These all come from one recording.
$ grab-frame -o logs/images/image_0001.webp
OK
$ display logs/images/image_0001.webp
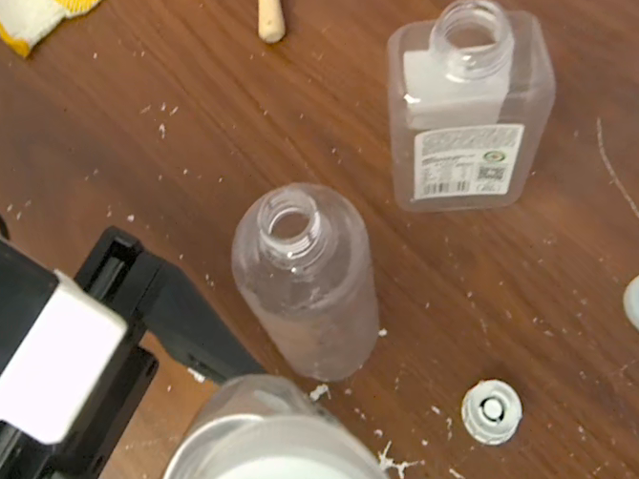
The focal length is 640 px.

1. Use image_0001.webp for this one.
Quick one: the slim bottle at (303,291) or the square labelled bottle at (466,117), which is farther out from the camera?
the square labelled bottle
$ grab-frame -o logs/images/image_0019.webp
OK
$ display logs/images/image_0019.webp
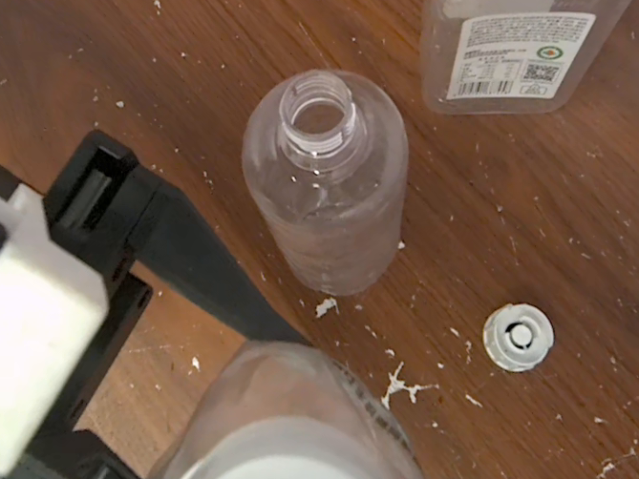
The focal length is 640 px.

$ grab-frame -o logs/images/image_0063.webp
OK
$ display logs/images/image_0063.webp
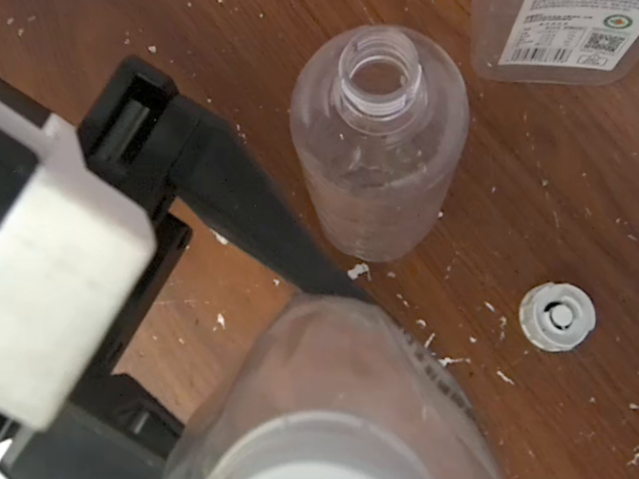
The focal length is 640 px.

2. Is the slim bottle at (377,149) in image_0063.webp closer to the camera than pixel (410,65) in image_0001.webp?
yes
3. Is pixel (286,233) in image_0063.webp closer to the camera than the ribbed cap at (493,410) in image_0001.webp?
yes
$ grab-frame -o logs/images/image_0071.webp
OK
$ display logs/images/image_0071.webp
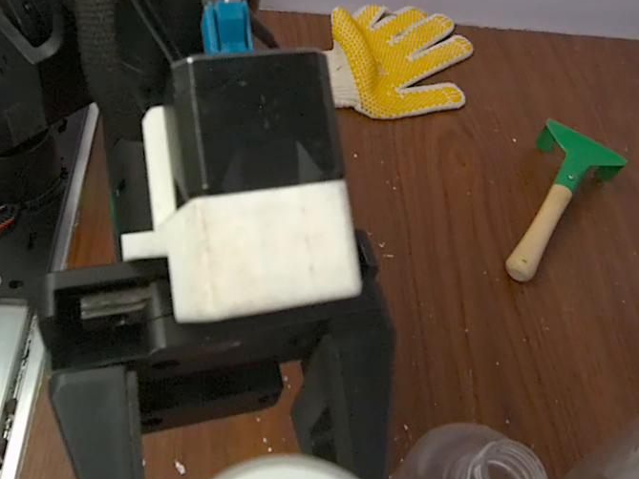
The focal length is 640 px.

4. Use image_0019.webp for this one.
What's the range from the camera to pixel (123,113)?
421mm
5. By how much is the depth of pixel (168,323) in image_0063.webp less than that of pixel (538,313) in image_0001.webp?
66mm
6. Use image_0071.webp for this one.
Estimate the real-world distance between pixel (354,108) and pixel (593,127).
246mm
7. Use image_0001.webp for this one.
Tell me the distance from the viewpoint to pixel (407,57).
349mm
